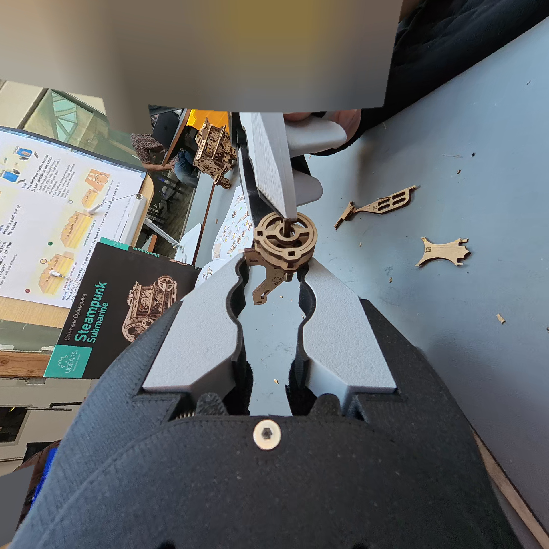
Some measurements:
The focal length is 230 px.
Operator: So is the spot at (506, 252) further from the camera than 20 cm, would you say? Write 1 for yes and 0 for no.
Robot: 0
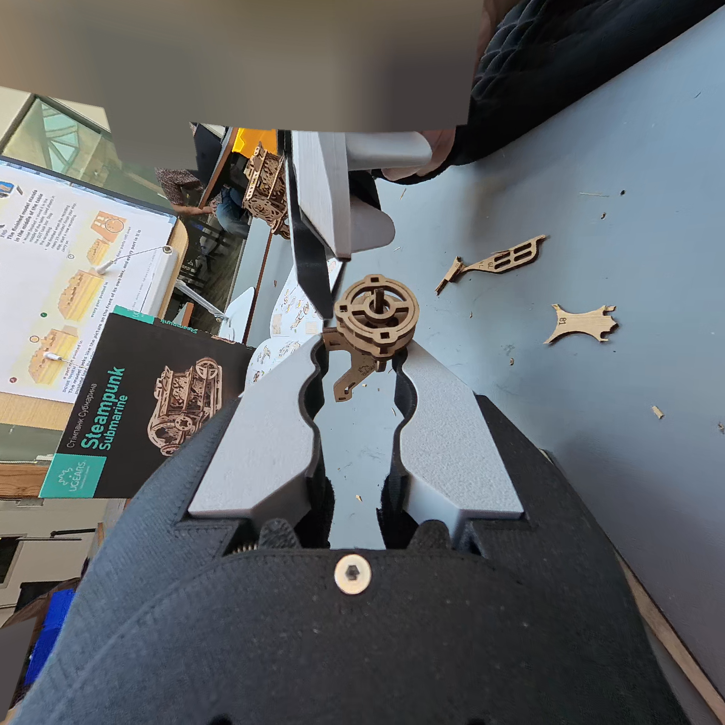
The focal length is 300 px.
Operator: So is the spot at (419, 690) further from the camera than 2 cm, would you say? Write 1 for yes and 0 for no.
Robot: 1
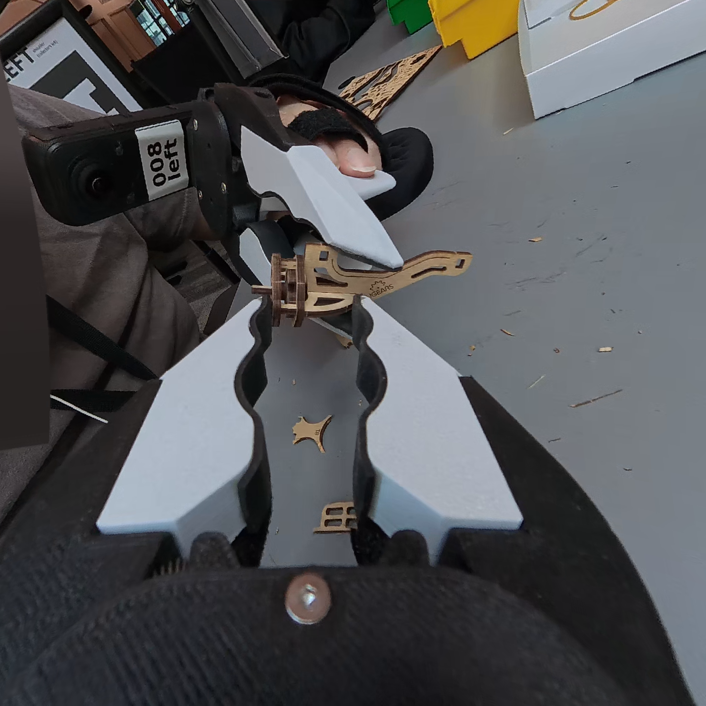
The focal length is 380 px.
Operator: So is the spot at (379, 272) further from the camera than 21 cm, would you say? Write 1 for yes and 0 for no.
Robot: 0
